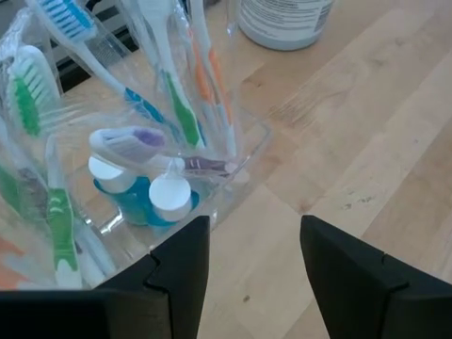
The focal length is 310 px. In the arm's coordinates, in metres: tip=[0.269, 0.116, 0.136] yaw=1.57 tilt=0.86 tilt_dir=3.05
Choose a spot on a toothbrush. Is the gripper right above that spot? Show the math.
Toothbrush: at (60, 217)
Where the gripper would land: (221, 287)
Offset right in the image ≈ -0.087 m
Offset up in the image ≈ 0.017 m
Image right, in the arm's axes = (cos(yaw), sin(yaw)) = (cos(1.57), sin(1.57)) = (0.001, 1.000)
Image up, in the arm's axes = (-sin(yaw), cos(yaw)) = (-1.000, 0.001)
Move = offset right × image right + offset up × image up = -0.087 × (0.001, 1.000) + 0.017 × (-1.000, 0.001) = (-0.017, -0.087) m
Goal = tip + move = (0.269, 0.116) + (-0.017, -0.087) = (0.252, 0.029) m
Distance to move = √((-0.017)² + (-0.087)²) = 0.089 m
Lined up (within 0.02 m)? 0.089 ≥ 0.02, so no
